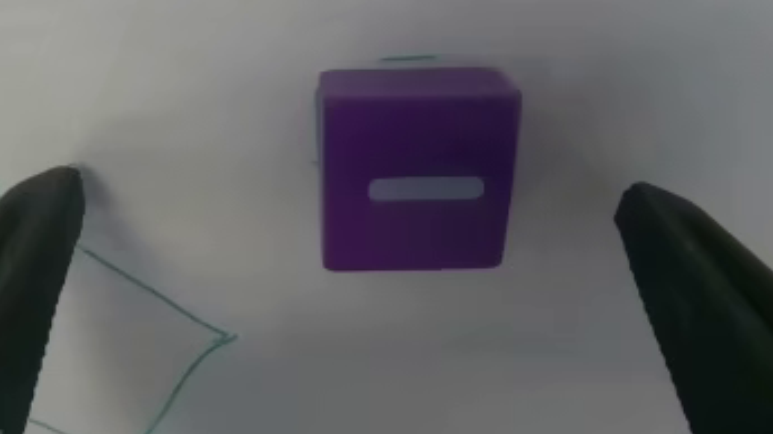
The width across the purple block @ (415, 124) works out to 3 centimetres.
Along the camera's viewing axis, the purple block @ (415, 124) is 11 centimetres out.
